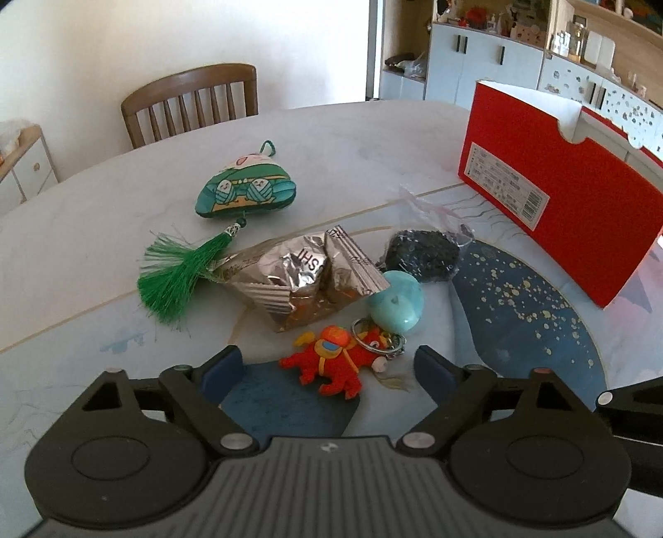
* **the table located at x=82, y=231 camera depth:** 0.246 m
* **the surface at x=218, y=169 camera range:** 0.312 m
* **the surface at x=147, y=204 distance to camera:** 0.270 m
